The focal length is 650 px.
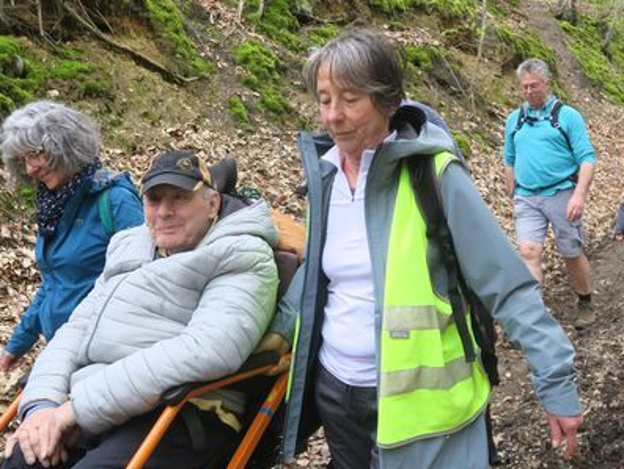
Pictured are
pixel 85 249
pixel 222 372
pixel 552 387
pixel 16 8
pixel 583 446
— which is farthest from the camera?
pixel 16 8

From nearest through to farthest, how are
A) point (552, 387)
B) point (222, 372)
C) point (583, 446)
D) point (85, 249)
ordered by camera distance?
point (552, 387) < point (222, 372) < point (85, 249) < point (583, 446)

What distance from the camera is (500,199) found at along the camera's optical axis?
1024cm

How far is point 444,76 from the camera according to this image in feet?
44.0

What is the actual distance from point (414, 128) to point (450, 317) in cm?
72

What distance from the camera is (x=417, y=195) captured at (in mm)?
2299

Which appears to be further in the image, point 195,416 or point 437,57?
point 437,57

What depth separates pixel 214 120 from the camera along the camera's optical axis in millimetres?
9102

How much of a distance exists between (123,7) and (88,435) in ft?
26.2

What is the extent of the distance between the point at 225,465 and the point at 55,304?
1455 mm

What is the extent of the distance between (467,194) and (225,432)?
1444mm

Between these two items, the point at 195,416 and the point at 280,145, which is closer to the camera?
the point at 195,416

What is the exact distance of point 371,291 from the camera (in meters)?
2.38

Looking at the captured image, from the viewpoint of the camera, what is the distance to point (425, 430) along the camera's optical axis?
2203 mm

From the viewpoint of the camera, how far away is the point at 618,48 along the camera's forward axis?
2439cm

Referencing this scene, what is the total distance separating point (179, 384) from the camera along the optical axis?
253 cm

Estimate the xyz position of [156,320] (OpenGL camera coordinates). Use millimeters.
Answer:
(-656, -363, -2787)

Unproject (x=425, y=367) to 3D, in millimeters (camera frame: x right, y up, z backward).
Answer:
(386, -452, -2193)

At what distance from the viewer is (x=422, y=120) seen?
2.45 metres

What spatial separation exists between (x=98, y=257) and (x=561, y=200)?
454cm

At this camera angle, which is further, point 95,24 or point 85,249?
point 95,24

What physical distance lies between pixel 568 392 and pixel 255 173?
664 centimetres

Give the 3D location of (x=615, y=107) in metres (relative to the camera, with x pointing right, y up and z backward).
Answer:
(8.48, 3.53, -17.86)
